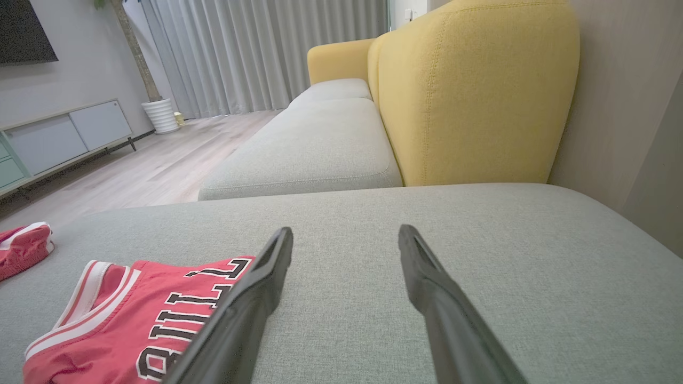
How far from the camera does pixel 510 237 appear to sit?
13.21 inches

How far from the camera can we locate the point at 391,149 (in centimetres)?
83.5

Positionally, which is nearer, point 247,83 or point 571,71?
point 571,71

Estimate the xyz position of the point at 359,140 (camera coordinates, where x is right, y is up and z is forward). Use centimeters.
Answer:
(5.7, 22.9, 82.2)

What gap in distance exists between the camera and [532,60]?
1.506 feet

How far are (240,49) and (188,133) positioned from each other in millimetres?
1325

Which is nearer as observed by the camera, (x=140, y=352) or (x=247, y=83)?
(x=140, y=352)

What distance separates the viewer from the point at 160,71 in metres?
3.404

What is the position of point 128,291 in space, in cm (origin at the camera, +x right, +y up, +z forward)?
(-22.3, -8.2, 26.8)

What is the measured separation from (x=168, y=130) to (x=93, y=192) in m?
1.727

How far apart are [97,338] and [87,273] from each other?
0.089 metres

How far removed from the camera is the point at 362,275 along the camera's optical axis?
0.300m

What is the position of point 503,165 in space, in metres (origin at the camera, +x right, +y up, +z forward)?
(0.352, 0.104, 0.564)

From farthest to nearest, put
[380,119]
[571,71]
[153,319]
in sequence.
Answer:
[380,119] > [571,71] > [153,319]

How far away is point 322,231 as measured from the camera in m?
0.380

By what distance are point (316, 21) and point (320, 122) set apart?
2.956m

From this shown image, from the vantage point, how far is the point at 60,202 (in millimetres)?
1666

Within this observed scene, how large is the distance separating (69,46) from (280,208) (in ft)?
11.151

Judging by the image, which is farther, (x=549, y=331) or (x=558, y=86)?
(x=558, y=86)

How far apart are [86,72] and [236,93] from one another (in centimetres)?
161.0

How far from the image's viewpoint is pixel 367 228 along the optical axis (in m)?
0.375

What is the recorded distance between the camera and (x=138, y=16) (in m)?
3.056

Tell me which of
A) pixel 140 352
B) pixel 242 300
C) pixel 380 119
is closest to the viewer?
pixel 242 300
